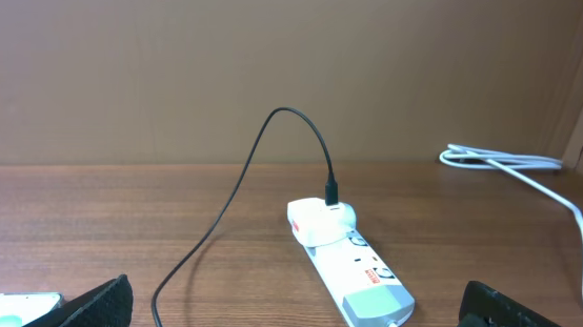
whats closer to the camera the strip located at (358, 276) or pixel (132, 261) strip located at (358, 276)
Which of these is closer to the viewer: pixel (408, 301) or pixel (6, 56)? pixel (408, 301)
Order pixel (146, 213) and pixel (514, 72) by distance to the camera: which is closest? pixel (146, 213)
Please determine how far apart the strip located at (358, 276) and pixel (569, 83) are. Answer in inches. 22.1
How far away from the viewer does pixel (569, 83) sit? Answer in inches. 23.3
Let me know the depth of pixel (366, 233). Answer in inches. 16.9
